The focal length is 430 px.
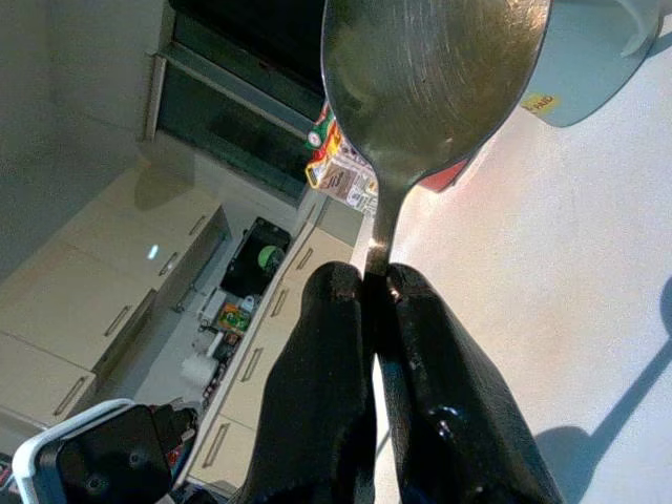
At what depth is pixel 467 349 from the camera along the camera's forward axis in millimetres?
69

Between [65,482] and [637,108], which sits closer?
[65,482]

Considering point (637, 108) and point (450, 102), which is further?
point (637, 108)

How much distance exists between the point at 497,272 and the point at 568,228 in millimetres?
53

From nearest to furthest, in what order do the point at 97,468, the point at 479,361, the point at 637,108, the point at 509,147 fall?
the point at 479,361, the point at 97,468, the point at 637,108, the point at 509,147

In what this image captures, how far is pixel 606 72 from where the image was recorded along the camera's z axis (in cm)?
23.2

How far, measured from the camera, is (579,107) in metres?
0.247

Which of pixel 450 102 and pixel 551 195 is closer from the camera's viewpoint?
pixel 450 102

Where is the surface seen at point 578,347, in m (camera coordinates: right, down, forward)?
(0.096, 0.039, 0.169)

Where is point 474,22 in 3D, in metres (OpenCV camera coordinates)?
(0.032, -0.053, 0.098)

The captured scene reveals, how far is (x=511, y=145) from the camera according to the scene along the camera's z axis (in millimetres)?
336

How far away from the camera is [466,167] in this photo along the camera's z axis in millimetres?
406

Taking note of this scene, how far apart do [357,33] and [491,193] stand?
0.246 m

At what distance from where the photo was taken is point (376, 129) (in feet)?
0.355

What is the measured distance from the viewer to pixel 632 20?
0.746ft

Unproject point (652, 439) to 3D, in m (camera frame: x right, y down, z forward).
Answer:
(0.094, 0.057, 0.126)

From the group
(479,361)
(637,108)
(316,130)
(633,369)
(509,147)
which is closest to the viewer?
(479,361)

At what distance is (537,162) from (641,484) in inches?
8.19

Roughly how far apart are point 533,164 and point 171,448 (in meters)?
0.271

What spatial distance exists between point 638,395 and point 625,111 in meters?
0.157

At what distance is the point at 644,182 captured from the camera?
0.183 m

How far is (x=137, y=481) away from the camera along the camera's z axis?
17.6 cm
